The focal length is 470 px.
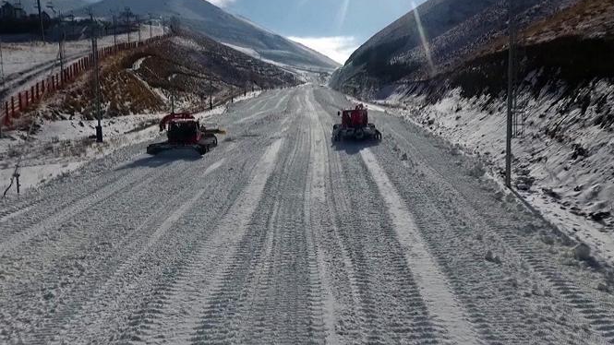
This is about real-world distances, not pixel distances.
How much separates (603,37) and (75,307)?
1878 centimetres

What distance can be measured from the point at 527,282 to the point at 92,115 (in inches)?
1236

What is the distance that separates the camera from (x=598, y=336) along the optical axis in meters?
4.83

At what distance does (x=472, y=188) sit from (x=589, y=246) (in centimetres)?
427

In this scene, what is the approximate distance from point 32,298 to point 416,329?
185 inches

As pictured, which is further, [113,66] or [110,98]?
[113,66]

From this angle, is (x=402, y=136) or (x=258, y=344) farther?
(x=402, y=136)

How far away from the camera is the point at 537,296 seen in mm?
5704

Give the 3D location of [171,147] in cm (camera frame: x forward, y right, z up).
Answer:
(1759, -509, 95)

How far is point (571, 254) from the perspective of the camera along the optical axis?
6.89 meters

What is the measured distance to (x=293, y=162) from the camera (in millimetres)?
15250

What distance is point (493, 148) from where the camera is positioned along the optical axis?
16.8m

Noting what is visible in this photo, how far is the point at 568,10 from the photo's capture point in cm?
3578

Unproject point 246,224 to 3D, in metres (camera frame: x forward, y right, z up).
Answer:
(8.81, -1.15, -0.98)

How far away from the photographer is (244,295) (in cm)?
590

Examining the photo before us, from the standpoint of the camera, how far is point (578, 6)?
33060 mm

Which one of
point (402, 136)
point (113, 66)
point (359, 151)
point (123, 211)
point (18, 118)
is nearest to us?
point (123, 211)

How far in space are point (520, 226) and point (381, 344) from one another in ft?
15.6

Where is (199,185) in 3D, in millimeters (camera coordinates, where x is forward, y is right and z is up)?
(12242, -2800, -351)

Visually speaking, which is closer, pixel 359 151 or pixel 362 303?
pixel 362 303

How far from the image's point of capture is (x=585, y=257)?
6.77 metres

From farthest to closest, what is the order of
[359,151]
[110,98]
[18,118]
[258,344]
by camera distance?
[110,98]
[18,118]
[359,151]
[258,344]

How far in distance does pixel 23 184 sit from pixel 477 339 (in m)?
12.8
